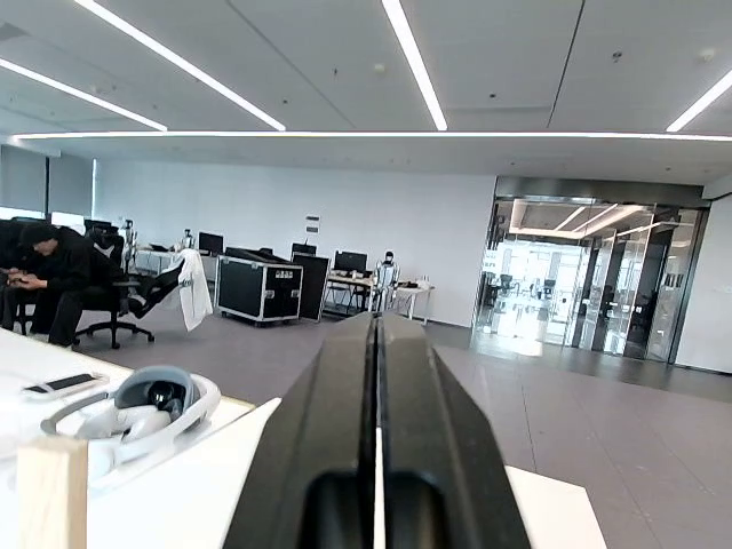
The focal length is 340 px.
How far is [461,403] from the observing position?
0.204ft

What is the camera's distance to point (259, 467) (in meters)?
0.055

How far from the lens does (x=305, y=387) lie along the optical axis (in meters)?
0.067

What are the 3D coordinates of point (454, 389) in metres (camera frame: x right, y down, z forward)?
(0.015, 0.017, 0.065)

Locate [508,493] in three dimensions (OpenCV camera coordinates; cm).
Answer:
(2.0, 2.8, 5.1)

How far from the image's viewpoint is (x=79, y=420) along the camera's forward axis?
58.8 cm

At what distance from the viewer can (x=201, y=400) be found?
25.76 inches

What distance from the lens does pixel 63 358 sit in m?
0.922

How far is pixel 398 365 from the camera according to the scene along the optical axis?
68 mm

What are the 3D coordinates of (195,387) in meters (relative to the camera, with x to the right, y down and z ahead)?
(-0.338, 0.167, 0.658)

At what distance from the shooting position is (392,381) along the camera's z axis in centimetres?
6.5

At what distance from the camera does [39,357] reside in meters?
0.912
